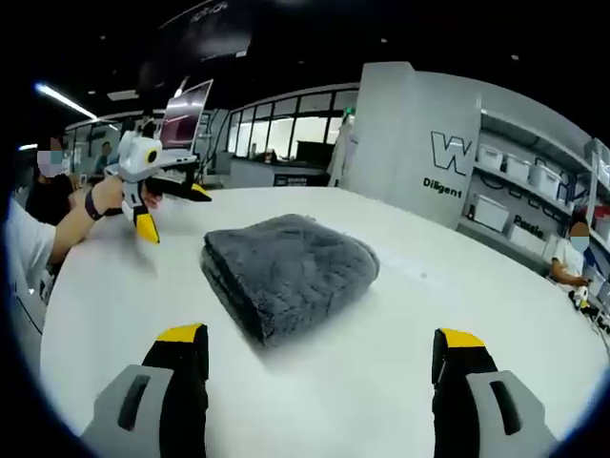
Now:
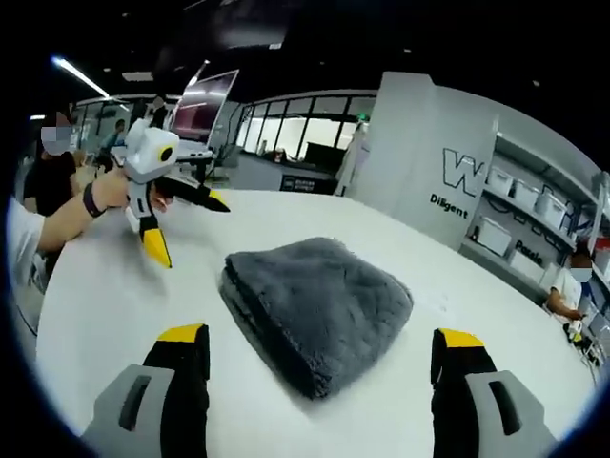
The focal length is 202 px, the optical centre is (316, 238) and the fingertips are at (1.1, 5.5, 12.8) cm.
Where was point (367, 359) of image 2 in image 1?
[319, 305]
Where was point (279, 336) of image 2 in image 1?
[239, 288]
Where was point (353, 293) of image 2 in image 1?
[308, 251]
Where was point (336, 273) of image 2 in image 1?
[295, 237]
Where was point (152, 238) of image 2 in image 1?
[144, 220]
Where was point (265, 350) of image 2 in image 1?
[231, 304]
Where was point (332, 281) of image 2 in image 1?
[290, 244]
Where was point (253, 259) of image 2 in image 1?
[227, 235]
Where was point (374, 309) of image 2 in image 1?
[327, 263]
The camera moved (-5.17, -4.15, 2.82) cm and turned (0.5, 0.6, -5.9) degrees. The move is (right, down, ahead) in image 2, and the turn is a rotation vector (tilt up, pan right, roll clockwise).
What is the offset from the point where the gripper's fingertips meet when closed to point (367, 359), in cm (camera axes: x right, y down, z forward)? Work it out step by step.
In image 1: (319, 305)
Lens distortion: too large to triangulate
Estimated depth ≈ 15.6 cm
Right of the camera ≈ 4.6 cm
Down from the camera ≈ 11.0 cm
Offset = (right, down, depth) - fingertips = (4.6, 11.0, 15.6) - (1.1, 5.5, 12.8) = (3.5, 5.5, 2.8) cm
Between the fingers? no
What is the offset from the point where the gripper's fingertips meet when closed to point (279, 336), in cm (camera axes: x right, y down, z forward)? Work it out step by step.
In image 1: (239, 288)
Lens distortion: too large to triangulate
Estimated depth ≈ 14.9 cm
Right of the camera ≈ -3.0 cm
Down from the camera ≈ 8.0 cm
Offset = (right, down, depth) - fingertips = (-3.0, 8.0, 14.9) - (1.1, 5.5, 12.8) = (-4.1, 2.5, 2.1) cm
Between the fingers? no
